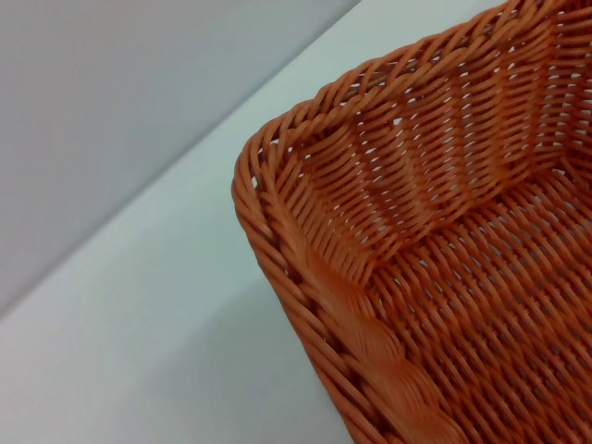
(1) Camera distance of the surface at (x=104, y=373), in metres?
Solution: Approx. 0.37 m
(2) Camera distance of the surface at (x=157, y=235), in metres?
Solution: Approx. 0.41 m
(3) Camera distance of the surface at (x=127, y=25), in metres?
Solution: Approx. 0.36 m
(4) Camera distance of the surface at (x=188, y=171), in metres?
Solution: Approx. 0.43 m
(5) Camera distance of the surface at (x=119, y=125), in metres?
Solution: Approx. 0.41 m
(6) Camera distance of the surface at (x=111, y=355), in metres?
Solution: Approx. 0.37 m
